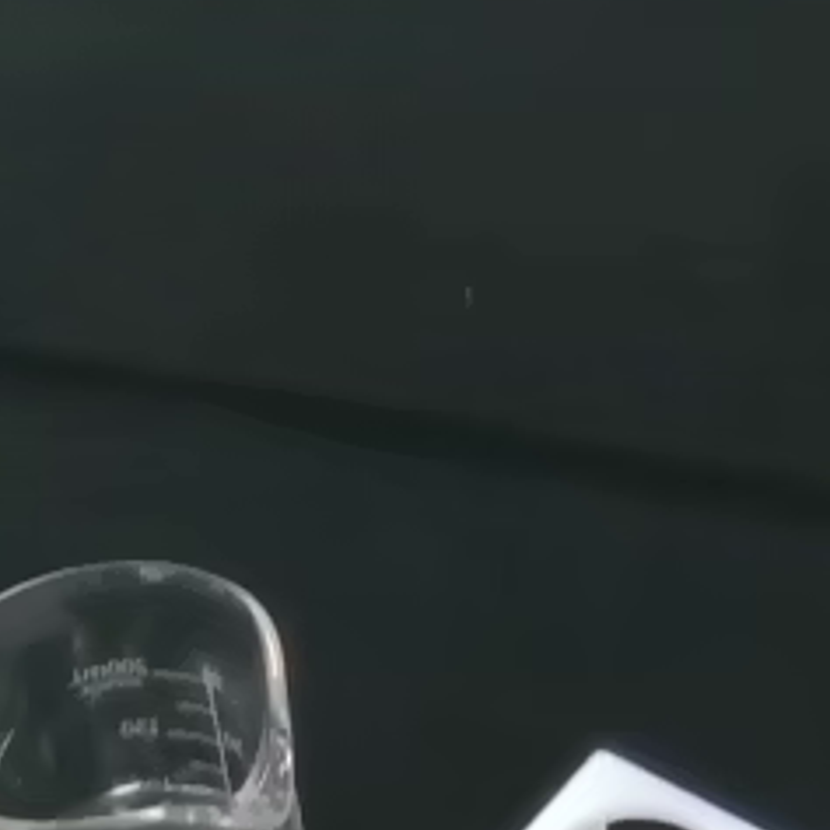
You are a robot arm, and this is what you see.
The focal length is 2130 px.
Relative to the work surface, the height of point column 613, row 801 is 9 cm.
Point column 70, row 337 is 0 cm above the work surface.
